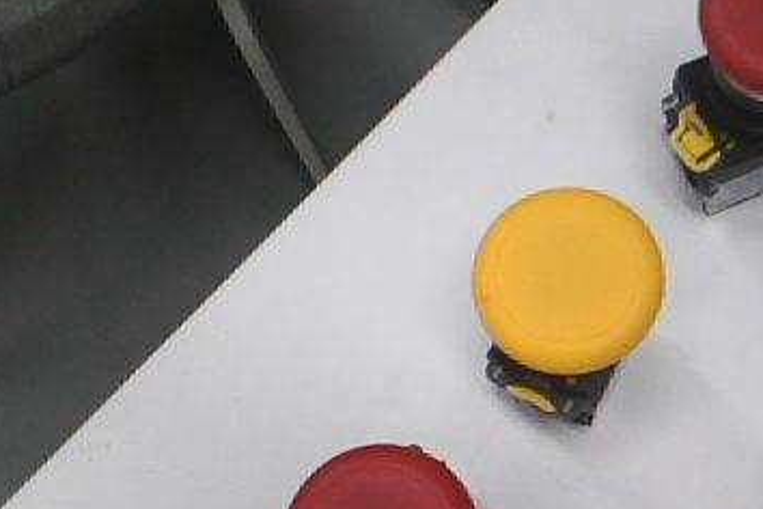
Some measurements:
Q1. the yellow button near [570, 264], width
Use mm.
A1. 37 millimetres

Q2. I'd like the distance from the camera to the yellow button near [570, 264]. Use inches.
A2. 8.1 inches

